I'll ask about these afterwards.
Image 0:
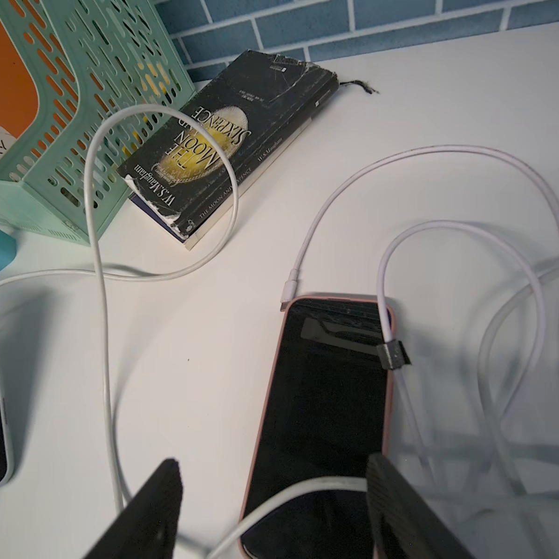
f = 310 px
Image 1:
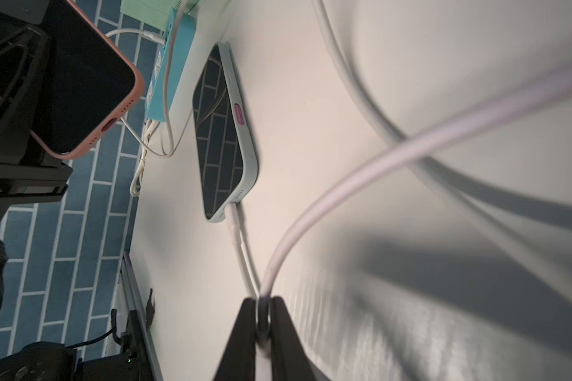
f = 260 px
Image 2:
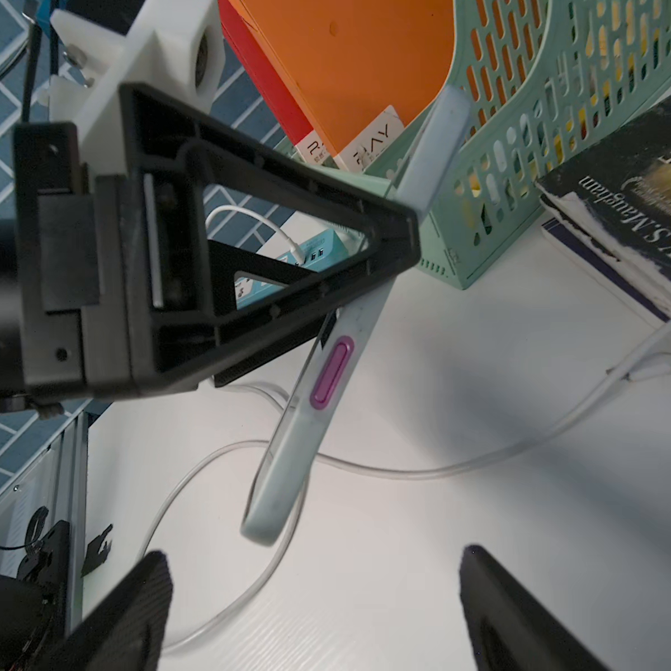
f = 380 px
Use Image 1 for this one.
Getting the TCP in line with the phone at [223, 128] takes 0.027 m to the left and 0.018 m up.
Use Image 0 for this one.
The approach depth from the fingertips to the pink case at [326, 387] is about 0.085 m.
